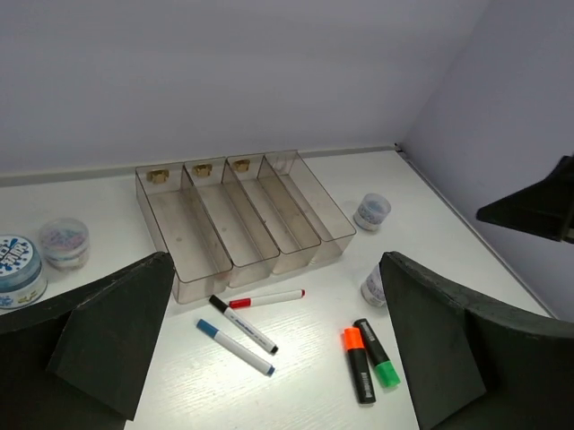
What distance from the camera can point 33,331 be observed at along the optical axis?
0.072 metres

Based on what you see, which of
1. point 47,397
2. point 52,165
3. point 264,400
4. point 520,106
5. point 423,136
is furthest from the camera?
point 423,136

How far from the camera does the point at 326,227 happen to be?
0.672m

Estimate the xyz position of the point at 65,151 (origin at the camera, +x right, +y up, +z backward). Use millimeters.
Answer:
(-379, 116, -588)

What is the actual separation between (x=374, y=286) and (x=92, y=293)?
529 millimetres

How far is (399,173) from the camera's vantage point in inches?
35.49

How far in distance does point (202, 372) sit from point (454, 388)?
418mm

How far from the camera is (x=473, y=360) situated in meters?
0.076

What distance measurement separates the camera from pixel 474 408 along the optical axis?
0.250ft

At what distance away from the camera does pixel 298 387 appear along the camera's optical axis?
466 millimetres

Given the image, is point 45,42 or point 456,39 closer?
point 45,42

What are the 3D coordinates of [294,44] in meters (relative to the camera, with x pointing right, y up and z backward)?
(0.009, 0.319, -0.633)

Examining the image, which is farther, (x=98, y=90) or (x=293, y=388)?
(x=98, y=90)

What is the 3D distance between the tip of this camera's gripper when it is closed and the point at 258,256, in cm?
44.8

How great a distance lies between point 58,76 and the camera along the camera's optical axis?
501 mm

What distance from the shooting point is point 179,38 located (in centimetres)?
53.8

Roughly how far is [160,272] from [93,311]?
0.153ft

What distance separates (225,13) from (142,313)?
550 millimetres

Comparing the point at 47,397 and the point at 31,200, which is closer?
the point at 47,397

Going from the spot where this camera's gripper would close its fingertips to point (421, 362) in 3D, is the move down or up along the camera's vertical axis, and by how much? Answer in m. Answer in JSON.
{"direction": "down", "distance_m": 0.027}

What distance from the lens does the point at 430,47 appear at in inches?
31.03

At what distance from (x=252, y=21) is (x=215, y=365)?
526 millimetres

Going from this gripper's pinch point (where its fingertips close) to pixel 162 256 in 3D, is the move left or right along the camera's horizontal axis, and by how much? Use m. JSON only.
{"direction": "left", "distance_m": 0.046}

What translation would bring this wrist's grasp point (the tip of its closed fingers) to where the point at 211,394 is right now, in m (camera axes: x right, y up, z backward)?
(-0.091, -0.199, -0.279)

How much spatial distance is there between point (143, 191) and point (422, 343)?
1.709ft

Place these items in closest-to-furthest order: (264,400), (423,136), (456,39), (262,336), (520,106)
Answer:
(264,400) < (262,336) < (520,106) < (456,39) < (423,136)

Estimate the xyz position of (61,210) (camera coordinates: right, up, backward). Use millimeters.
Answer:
(-354, 14, -539)
